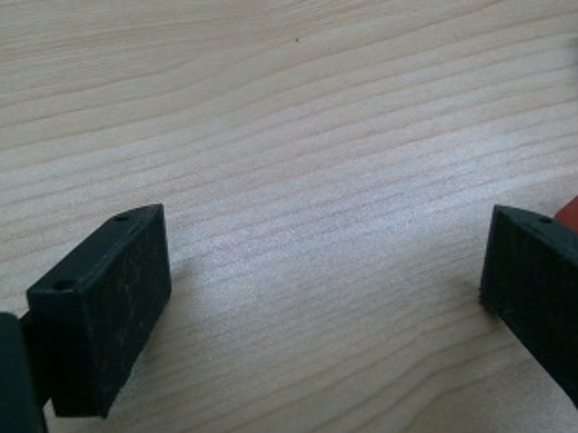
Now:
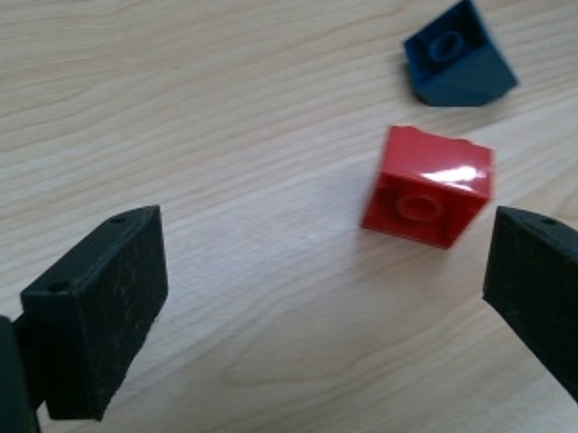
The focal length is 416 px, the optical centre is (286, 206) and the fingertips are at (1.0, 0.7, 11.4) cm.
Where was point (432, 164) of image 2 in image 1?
out of view
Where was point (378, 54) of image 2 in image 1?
[553, 37]
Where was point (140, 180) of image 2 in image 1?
[252, 182]
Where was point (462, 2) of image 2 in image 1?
out of view
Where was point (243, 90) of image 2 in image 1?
[380, 74]
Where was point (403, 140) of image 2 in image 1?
out of view
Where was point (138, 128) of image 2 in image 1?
[250, 114]
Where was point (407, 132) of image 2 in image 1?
out of view
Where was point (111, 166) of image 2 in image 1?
[216, 161]
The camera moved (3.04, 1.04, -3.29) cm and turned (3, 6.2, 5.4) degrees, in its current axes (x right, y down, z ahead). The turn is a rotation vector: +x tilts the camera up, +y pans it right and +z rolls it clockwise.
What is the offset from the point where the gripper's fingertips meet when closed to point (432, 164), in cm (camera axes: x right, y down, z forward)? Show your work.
Match in image 1: out of view, so can't triangulate
Depth by eye ≈ 11.9 cm
Right of the camera = (x - centre x) * depth / focal length = (432 - 286) * 11.9 / 416 = 4.2 cm
Down from the camera = (y - centre y) * depth / focal length = (164 - 206) * 11.9 / 416 = -1.2 cm
From the fingertips = (right, down, depth) - fingertips = (4.2, -1.2, 11.9) - (1.0, 0.7, 11.4) = (3.2, -1.9, 0.5) cm
Between the fingers? maybe
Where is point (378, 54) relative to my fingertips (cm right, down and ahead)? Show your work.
Match in image 1: (553, 37)
Lens distortion: small
With the camera's turn undone = (553, 37) rotated by (-3, -6.2, -5.4) degrees = (475, 50)
Shift in x = 475 - 378 = 97 px
Pixels from centre = 475 - 286 = 189 px
Depth = (focal length * move right - pixels from centre * move ahead) / shift = (416 * 3.04 - 189 * (-3.29)) / 97 = (1264.64 - (-621.81)) / 97 = 1886.45 / 97 = 19.4 cm
Right of the camera = (x - centre x) * depth / focal length = (378 - 286) * 19.4 / 416 = 4.3 cm
Down from the camera = (y - centre y) * depth / focal length = (54 - 206) * 19.4 / 416 = -7.1 cm
From the fingertips = (right, down, depth) - fingertips = (4.3, -7.1, 19.4) - (1.0, 0.7, 11.4) = (3.3, -7.8, 8.0) cm
Between the fingers? no
